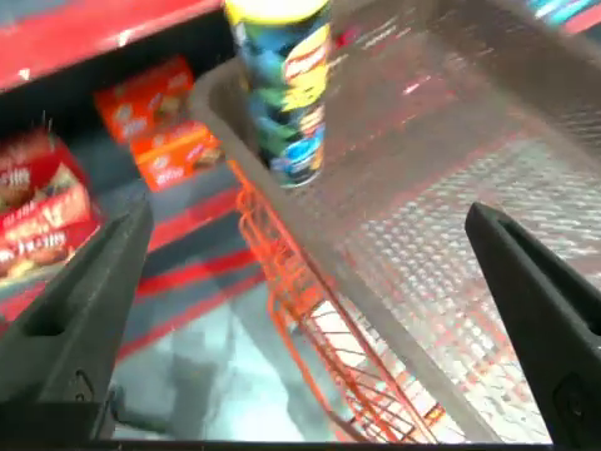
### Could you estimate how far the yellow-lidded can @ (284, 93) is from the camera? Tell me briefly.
Approximately 266 millimeters.

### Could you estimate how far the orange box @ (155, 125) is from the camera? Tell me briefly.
Approximately 693 millimeters.

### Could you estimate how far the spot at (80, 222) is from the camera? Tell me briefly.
Approximately 583 millimeters.

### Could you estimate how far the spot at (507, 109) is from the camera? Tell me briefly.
Approximately 415 millimeters.

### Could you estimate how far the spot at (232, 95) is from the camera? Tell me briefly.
Approximately 367 millimeters.

